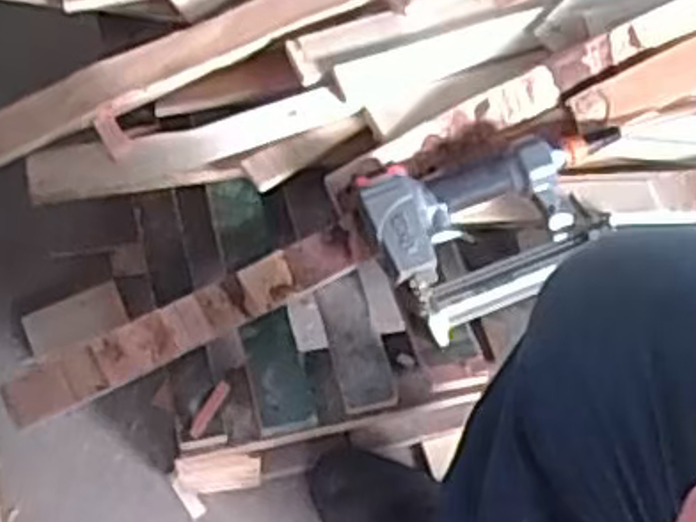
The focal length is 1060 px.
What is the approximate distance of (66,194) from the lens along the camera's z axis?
1031mm

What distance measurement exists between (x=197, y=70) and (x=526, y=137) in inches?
13.24

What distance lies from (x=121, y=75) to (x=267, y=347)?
32.0cm

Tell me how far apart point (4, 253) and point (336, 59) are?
42.6 cm

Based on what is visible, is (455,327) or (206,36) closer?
(455,327)

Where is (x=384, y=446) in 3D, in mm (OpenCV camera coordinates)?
(35, 179, 1025)

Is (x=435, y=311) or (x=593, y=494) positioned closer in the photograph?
(x=593, y=494)

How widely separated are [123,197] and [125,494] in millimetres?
290

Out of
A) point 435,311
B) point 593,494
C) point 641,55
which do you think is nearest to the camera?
point 593,494

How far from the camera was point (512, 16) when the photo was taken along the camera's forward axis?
42.89 inches

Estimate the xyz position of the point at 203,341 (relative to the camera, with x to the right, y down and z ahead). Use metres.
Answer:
(-0.132, 0.073, 0.956)

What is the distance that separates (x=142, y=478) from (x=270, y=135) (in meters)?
0.355

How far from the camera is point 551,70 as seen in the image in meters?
1.052

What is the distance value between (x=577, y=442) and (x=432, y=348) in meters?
0.380

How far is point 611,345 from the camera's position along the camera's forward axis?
0.541 metres

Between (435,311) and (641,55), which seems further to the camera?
(641,55)

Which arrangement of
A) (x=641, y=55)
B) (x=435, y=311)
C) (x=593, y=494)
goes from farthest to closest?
(x=641, y=55) → (x=435, y=311) → (x=593, y=494)

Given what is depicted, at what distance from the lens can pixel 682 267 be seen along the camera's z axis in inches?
22.35

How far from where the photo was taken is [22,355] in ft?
3.546

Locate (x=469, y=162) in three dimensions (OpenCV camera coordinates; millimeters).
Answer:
(117, -95, 1033)

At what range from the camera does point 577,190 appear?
1.021 metres

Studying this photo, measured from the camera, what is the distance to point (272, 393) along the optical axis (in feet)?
3.089

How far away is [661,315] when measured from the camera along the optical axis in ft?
1.785
